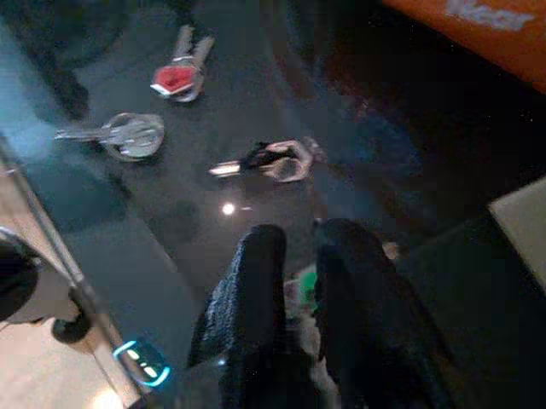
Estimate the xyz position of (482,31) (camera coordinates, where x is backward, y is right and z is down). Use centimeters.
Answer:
(-15.1, 9.3, -7.5)

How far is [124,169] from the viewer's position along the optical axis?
156 mm

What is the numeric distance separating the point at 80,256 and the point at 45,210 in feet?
0.097

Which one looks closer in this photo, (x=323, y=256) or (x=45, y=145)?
(x=323, y=256)

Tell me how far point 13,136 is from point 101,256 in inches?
3.15

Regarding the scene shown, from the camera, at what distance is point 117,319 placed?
13.4 cm

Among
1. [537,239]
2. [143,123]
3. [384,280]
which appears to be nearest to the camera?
[384,280]

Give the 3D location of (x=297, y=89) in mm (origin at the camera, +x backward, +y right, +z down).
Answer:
(-172, 12, -56)

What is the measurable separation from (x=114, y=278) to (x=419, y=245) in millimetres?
126

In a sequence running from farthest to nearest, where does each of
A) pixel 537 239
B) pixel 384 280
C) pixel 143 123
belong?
pixel 143 123 → pixel 537 239 → pixel 384 280

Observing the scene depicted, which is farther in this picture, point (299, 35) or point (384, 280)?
point (299, 35)

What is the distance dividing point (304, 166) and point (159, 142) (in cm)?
6.8

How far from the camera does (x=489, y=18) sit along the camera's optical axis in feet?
0.469

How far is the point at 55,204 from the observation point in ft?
0.499

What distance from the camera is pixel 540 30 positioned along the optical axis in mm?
132

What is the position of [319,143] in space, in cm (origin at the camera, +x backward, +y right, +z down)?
(-16.1, 2.2, -2.7)

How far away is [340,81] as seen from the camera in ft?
0.572

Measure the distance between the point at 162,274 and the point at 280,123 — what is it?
0.087 meters

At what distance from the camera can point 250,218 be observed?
0.147 meters

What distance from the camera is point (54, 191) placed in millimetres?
154

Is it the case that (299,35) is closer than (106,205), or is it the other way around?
(106,205)

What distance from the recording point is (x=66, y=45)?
18.5 centimetres

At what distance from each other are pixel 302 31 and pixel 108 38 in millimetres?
105
